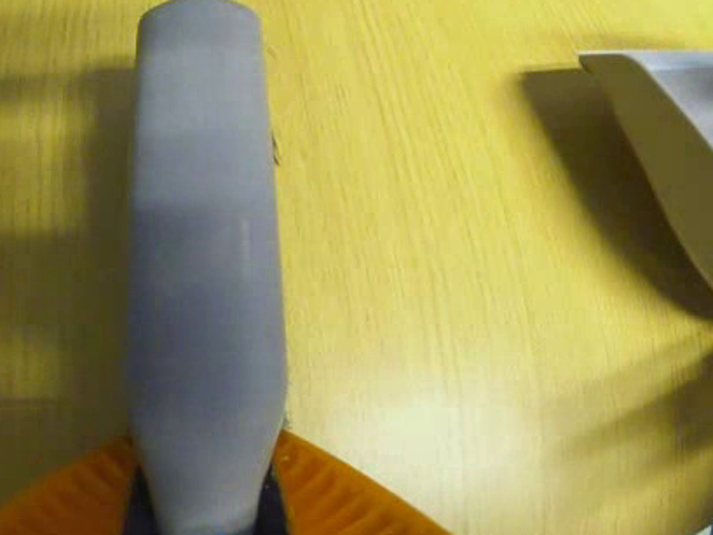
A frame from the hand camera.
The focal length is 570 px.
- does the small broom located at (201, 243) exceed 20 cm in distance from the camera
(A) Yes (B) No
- B
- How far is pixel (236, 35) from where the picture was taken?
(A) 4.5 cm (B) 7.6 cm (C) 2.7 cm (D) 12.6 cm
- D
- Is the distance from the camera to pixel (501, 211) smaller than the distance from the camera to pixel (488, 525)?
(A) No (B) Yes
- A
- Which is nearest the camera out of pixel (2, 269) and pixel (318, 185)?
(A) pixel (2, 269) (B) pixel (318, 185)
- A
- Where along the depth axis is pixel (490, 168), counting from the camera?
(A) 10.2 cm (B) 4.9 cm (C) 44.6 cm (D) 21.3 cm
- D
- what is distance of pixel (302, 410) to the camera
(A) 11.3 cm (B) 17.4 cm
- B
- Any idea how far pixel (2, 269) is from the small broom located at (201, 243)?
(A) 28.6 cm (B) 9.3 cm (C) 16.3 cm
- B
